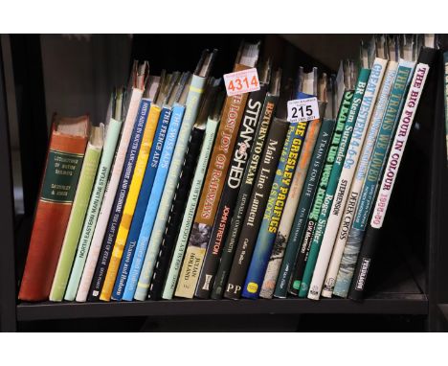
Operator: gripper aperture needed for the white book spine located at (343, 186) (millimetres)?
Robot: I'd say 17 mm.
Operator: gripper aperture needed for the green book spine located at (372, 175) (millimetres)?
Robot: I'd say 15 mm.
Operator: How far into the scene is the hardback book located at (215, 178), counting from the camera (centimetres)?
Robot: The hardback book located at (215, 178) sits about 104 cm away.
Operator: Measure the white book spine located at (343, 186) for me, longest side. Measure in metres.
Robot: Somewhere around 0.28 m.
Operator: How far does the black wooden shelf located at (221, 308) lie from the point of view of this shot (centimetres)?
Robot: The camera is 108 cm from the black wooden shelf located at (221, 308).
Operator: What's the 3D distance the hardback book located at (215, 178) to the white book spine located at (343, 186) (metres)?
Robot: Around 0.14 m.
